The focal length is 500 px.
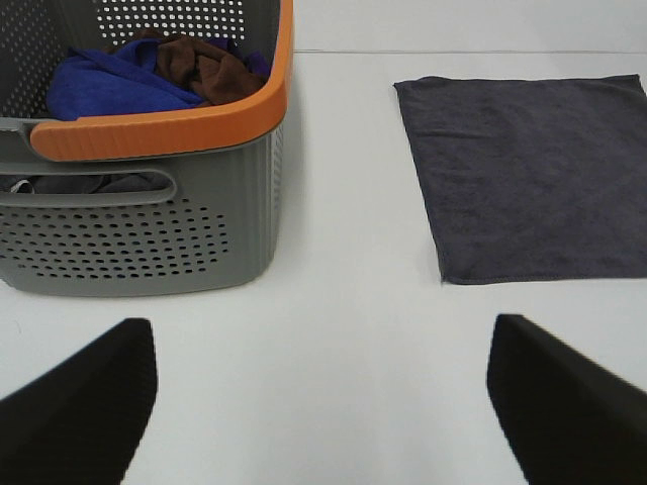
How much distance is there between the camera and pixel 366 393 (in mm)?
379

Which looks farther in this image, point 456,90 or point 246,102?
point 456,90

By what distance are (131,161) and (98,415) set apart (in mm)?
233

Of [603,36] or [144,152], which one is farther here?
[603,36]

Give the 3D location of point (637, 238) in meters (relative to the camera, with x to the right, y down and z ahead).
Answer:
(0.311, 0.018, 0.496)

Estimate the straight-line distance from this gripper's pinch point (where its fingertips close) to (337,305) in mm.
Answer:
312

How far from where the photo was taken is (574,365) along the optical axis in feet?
0.31

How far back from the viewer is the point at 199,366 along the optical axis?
388 mm

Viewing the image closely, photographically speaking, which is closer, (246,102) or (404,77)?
(246,102)

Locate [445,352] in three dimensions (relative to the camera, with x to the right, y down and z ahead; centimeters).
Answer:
(10.0, 10.6, 40.4)

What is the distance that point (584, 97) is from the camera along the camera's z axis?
66.2cm

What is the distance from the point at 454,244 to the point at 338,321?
14.4cm

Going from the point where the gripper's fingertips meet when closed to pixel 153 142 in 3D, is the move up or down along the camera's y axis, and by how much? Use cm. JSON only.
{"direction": "up", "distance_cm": 7.6}

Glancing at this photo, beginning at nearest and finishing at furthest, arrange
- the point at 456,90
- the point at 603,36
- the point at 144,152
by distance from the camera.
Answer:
1. the point at 144,152
2. the point at 456,90
3. the point at 603,36

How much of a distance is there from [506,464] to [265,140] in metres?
0.28

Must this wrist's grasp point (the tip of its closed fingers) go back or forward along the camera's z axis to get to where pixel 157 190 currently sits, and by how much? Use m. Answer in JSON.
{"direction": "forward", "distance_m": 0.214}

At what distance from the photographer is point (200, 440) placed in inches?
13.86

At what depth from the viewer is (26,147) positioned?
284mm

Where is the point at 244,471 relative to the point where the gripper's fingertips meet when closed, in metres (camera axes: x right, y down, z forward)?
(-0.052, 0.138, 0.219)

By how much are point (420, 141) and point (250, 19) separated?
0.25 metres

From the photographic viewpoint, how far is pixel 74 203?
1.063 feet

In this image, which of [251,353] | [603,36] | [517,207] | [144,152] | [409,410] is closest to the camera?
[144,152]

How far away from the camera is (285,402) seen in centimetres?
37.1

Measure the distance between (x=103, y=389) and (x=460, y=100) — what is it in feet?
2.05

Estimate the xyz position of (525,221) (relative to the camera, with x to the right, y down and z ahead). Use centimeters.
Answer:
(20.5, 0.1, 50.4)

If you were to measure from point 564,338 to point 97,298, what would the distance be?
0.39 metres

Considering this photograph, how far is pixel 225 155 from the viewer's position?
313mm
